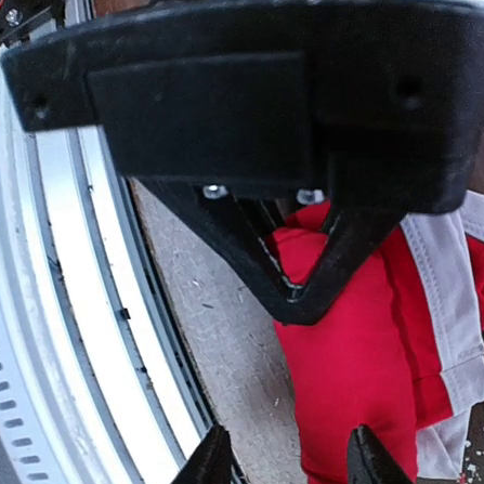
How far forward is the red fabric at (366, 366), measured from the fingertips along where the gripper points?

27 mm

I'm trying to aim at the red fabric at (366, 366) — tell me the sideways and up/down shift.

Right: 26 mm, up: 5 mm

